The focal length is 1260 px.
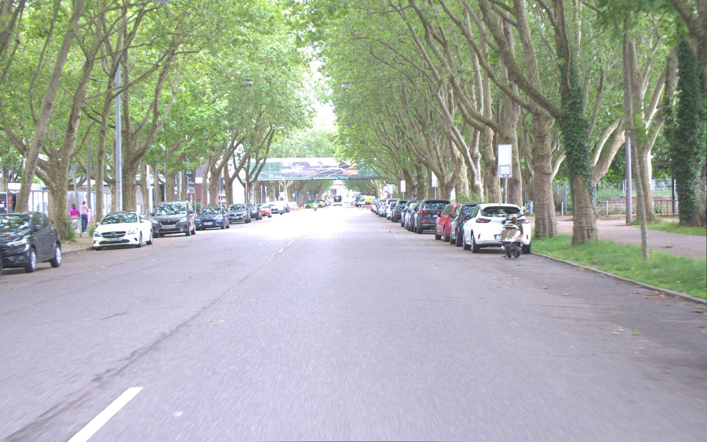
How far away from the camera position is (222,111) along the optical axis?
7821 centimetres

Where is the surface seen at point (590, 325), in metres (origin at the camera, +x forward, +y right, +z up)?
(15.86, 3.00, -1.35)

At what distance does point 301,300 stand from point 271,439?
440 inches

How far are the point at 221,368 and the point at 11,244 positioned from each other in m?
17.8

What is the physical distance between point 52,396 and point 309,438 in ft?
8.73

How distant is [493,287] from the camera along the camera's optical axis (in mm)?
22691

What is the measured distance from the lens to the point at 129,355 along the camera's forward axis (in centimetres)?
1224

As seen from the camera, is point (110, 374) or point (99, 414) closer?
point (99, 414)

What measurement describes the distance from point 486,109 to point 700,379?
50106mm

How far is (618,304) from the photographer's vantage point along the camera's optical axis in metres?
19.2

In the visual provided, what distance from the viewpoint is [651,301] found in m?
20.0

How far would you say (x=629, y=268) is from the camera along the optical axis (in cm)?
2740

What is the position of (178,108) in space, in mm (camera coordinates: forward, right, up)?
(79330, -10851, 6774)

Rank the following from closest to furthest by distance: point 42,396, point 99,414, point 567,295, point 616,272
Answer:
point 99,414
point 42,396
point 567,295
point 616,272

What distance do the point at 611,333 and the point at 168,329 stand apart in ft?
17.1

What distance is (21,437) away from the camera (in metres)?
8.05

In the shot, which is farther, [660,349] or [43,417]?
[660,349]

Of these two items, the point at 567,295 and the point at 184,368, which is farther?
the point at 567,295

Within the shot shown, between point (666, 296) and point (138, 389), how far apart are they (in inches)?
511

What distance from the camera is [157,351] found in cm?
1255

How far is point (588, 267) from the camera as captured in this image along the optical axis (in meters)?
29.2

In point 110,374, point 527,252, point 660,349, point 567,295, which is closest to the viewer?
point 110,374

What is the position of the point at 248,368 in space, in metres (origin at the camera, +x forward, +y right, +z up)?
(11.33, -0.92, -1.36)
